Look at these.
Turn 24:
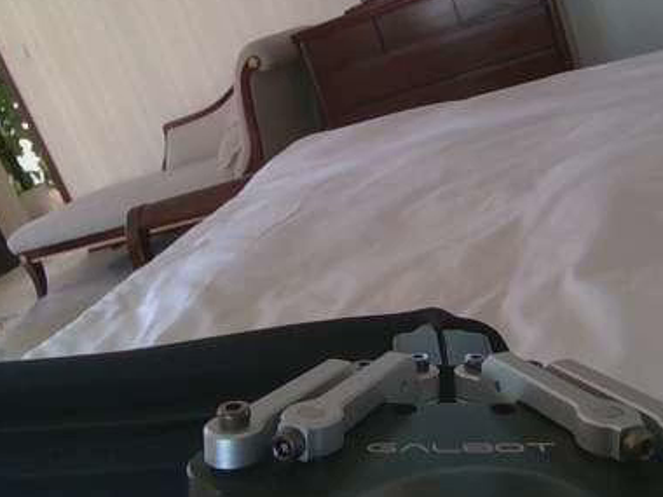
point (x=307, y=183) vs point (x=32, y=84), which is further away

point (x=32, y=84)

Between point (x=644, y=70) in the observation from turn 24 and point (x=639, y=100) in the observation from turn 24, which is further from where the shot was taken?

point (x=644, y=70) in the observation from turn 24

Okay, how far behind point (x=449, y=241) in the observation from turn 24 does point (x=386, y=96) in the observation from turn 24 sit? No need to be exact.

232 cm

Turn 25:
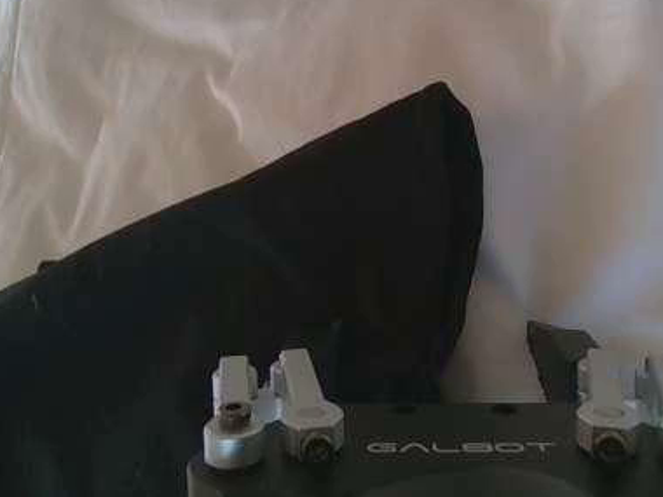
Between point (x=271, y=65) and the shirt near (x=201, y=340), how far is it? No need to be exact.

14 cm

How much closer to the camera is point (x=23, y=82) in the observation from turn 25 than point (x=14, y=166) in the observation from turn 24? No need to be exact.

436 cm

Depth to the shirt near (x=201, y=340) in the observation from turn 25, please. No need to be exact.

27 cm

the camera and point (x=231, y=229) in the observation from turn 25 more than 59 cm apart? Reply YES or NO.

NO

